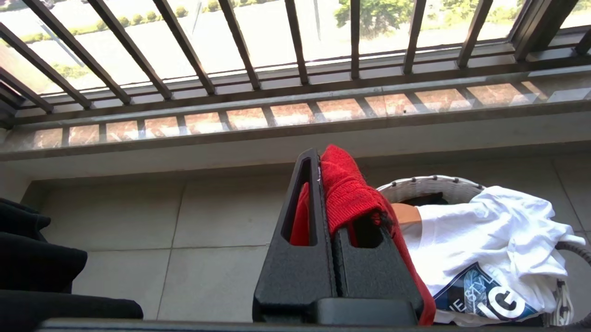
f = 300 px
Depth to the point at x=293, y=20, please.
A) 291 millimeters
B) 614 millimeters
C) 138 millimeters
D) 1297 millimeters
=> B) 614 millimeters
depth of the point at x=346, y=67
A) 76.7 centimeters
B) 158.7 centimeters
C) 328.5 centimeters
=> A) 76.7 centimeters
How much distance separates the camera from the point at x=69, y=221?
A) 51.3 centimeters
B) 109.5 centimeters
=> B) 109.5 centimeters
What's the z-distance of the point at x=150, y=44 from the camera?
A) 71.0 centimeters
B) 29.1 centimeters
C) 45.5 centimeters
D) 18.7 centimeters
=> A) 71.0 centimeters
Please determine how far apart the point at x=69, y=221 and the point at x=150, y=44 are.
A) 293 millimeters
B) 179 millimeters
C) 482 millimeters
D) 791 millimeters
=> D) 791 millimeters
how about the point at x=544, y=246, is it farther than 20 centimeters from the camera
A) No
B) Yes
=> B) Yes
